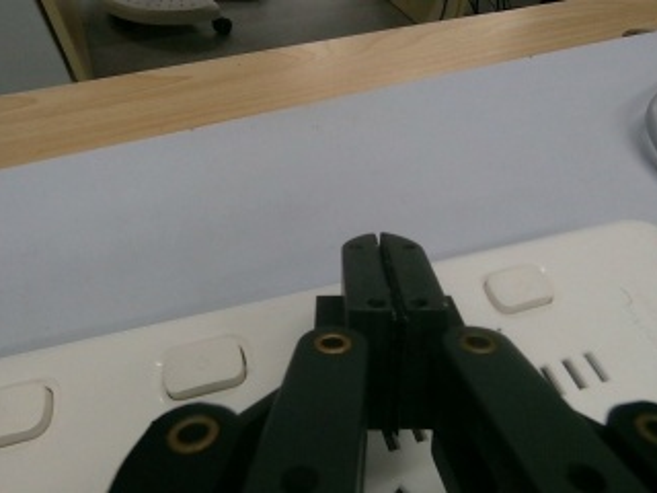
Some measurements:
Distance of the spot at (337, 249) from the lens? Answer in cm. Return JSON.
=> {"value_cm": 16.6}
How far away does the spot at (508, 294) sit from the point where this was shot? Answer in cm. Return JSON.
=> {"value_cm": 11.9}
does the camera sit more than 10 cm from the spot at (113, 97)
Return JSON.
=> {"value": true}
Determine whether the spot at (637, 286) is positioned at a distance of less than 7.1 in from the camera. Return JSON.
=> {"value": true}
